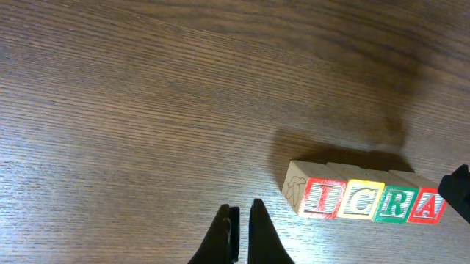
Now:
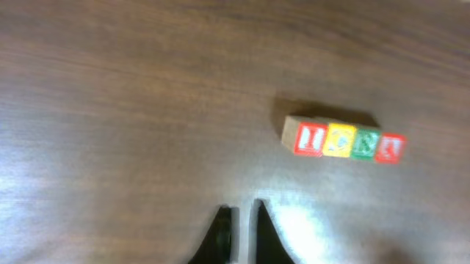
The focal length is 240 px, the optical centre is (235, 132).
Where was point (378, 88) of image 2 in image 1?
[411, 123]
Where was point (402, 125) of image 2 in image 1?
[440, 170]
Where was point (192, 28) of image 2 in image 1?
[156, 46]
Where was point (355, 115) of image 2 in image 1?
[380, 158]
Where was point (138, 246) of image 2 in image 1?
out of view
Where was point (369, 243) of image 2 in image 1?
out of view
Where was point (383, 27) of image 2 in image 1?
[421, 44]
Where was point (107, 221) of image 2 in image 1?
out of view
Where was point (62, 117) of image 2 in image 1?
out of view
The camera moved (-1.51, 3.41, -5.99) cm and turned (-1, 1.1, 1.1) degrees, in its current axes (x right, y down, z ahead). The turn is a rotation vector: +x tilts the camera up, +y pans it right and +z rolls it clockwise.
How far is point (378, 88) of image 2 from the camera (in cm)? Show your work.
In image 1: (411, 123)
Lens distortion: small
Without the rotation = (411, 123) rotated by (1, -1.1, -1.1) degrees = (404, 116)
Disparity in y = 116 − 88 = 28 px
Pixels from centre = 116 − 132 = -16 px
Depth = (focal length × move down − pixels from centre × move ahead) ÷ disparity = (240 × 3.41 − (-16) × (-5.99)) ÷ 28 = (818.4 − 95.84) ÷ 28 = 722.56 ÷ 28 = 25.8 cm
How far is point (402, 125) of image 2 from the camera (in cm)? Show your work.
In image 1: (440, 170)
Lens distortion: small
Without the rotation = (440, 170) rotated by (1, -1.1, -1.1) degrees = (432, 161)
Disparity in y = 161 − 125 = 36 px
Pixels from centre = 161 − 132 = 29 px
Depth = (focal length × move down − pixels from centre × move ahead) ÷ disparity = (240 × 3.41 − 29 × (-5.99)) ÷ 36 = (818.4 − (-173.71)) ÷ 36 = 992.11 ÷ 36 = 27.6 cm
